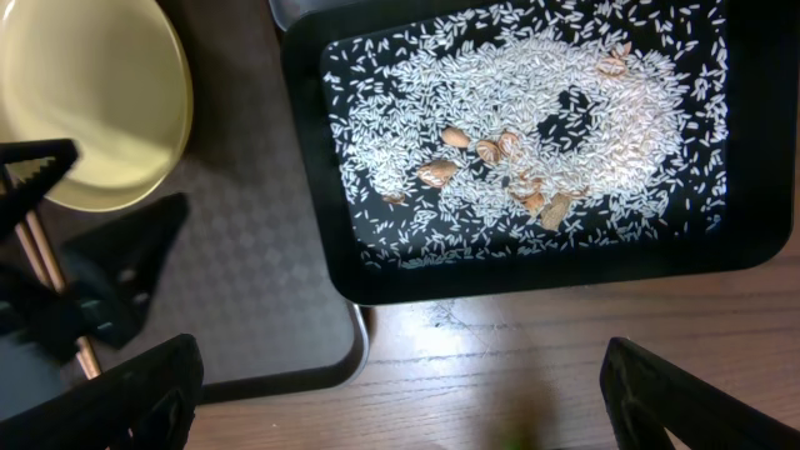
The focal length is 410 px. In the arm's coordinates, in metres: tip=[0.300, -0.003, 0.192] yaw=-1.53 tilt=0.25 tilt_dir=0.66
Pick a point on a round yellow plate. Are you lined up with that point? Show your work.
Round yellow plate: pixel (95, 81)
Going straight down, the gripper lands at: (439, 210)
Offset right in the picture ≈ -0.264 m
Offset up in the picture ≈ 0.091 m
Picture right, in the arm's axes = (cos(yaw), sin(yaw)) = (cos(-1.53), sin(-1.53)) = (0.041, -0.999)
Picture up, in the arm's axes = (-sin(yaw), cos(yaw)) = (0.999, 0.041)
Move = offset right × picture right + offset up × picture up = -0.264 × (0.041, -0.999) + 0.091 × (0.999, 0.041) = (0.080, 0.267) m
Goal = tip + move = (0.300, -0.003) + (0.080, 0.267) = (0.380, 0.264) m
Distance to move = √(0.080² + 0.267²) = 0.279 m
Lined up (within 0.02 m)? 0.279 ≥ 0.02, so no
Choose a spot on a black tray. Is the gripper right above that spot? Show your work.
Black tray: pixel (751, 236)
Going straight down, the gripper lands at: (439, 210)
Offset right in the picture ≈ 0.196 m
Offset up in the picture ≈ -0.008 m
Picture right, in the arm's axes = (cos(yaw), sin(yaw)) = (cos(-1.53), sin(-1.53)) = (0.041, -0.999)
Picture up, in the arm's axes = (-sin(yaw), cos(yaw)) = (0.999, 0.041)
Move = offset right × picture right + offset up × picture up = 0.196 × (0.041, -0.999) + (-0.008) × (0.999, 0.041) = (0.000, -0.196) m
Goal = tip + move = (0.300, -0.003) + (0.000, -0.196) = (0.300, -0.199) m
Distance to move = √(0.000² + (-0.196)²) = 0.196 m
Lined up (within 0.02 m)? 0.196 ≥ 0.02, so no
